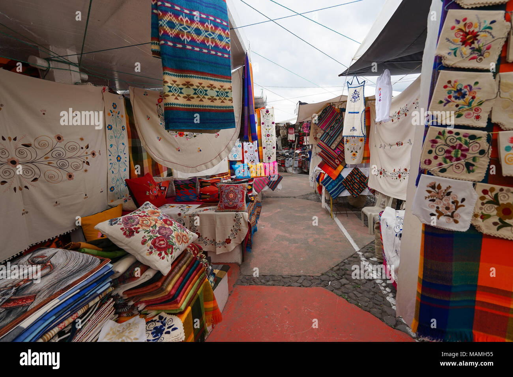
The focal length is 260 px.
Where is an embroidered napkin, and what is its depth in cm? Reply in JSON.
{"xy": [456, 153], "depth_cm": 90.3}
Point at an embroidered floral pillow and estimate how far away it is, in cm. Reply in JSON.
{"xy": [148, 236], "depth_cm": 112.0}
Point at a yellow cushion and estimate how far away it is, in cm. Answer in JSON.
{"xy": [97, 220], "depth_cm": 177.8}
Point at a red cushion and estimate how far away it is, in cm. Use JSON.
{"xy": [145, 191], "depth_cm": 214.8}
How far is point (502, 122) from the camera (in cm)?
86.7
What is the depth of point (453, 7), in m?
0.89
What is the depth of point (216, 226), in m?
2.16
